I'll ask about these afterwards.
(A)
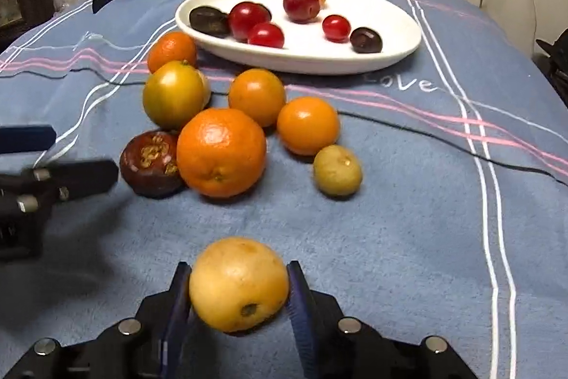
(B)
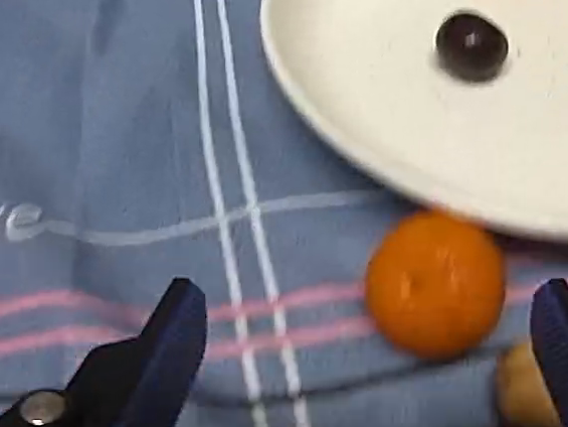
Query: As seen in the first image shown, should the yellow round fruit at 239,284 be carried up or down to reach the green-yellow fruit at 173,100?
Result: Up.
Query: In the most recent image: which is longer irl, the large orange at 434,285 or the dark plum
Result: The large orange.
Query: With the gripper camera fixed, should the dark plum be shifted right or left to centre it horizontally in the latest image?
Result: Left.
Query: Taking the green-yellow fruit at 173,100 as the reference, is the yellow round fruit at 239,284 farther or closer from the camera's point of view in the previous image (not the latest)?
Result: Closer.
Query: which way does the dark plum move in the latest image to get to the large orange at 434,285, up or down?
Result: Down.
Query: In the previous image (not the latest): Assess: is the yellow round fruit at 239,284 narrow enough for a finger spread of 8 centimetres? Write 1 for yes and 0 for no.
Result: 1
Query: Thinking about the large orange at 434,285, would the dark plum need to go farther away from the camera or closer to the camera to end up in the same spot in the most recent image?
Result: Closer.
